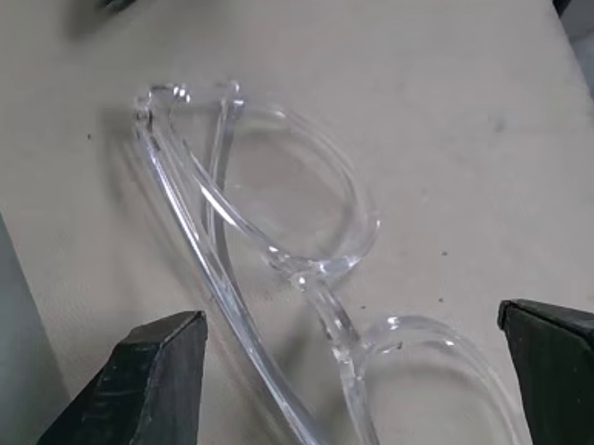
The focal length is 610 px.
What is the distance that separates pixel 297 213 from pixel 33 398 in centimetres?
7.7

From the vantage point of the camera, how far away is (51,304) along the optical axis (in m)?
0.132

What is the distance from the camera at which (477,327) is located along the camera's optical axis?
0.149 metres

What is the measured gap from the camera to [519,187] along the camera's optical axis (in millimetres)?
167

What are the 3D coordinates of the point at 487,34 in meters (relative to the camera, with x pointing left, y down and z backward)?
(-0.057, -0.057, -0.186)

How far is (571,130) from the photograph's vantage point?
0.581 feet

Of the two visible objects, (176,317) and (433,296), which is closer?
(176,317)

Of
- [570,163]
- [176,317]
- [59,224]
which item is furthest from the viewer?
[570,163]

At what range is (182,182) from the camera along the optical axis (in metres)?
0.149

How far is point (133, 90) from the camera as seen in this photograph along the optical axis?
0.156 meters

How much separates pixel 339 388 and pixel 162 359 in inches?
2.49

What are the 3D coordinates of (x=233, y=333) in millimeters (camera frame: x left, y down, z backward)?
(14, 25, -136)

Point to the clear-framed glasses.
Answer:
(307, 273)

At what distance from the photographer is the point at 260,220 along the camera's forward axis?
0.489ft

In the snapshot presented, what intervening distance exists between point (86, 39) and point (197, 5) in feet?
0.103

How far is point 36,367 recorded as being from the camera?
98 mm

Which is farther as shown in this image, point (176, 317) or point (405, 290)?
point (405, 290)

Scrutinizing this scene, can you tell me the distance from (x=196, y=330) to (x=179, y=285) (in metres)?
0.030
